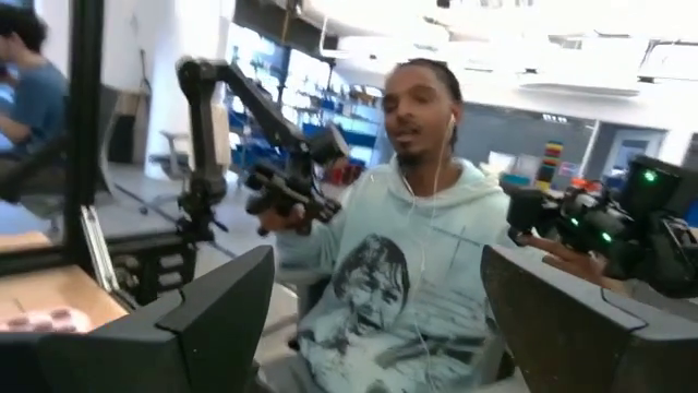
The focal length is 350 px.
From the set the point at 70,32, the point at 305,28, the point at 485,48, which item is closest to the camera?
the point at 70,32

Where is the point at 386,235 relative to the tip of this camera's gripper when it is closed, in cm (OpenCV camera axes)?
(6.2, 5.3, 61.2)

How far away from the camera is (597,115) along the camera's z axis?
3.89m

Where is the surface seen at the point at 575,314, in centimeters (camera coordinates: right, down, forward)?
(4.4, 2.3, 6.9)

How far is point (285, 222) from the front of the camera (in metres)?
0.60

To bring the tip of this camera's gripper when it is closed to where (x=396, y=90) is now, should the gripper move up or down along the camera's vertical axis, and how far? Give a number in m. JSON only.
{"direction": "up", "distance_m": 0.233}

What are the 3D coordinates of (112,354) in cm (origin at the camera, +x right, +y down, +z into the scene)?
(-3.0, 1.9, 4.3)

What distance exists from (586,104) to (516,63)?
899 millimetres

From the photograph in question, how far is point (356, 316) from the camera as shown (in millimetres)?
733

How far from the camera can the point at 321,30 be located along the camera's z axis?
4762mm

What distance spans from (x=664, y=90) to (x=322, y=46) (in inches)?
154.98

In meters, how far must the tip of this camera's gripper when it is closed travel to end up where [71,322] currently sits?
0.41

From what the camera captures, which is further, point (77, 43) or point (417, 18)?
point (417, 18)

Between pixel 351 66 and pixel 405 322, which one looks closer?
pixel 405 322

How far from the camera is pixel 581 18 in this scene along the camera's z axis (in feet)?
11.64

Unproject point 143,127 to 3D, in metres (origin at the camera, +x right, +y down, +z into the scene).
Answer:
(-2.355, -0.822, 3.975)

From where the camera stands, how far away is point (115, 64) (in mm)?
3789

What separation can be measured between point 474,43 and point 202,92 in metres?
4.41

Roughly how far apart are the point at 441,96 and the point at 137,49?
4.32 metres

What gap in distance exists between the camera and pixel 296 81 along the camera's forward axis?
4.81 metres

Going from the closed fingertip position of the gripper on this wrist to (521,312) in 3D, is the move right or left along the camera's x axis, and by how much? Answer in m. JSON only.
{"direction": "right", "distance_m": 0.032}

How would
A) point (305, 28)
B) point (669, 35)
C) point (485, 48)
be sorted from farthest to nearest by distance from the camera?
point (305, 28) > point (485, 48) > point (669, 35)

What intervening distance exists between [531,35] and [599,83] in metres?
0.91

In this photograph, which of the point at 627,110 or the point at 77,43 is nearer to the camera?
the point at 77,43

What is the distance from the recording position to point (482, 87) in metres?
4.39

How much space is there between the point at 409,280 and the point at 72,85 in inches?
25.86

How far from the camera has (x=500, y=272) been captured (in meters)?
0.10
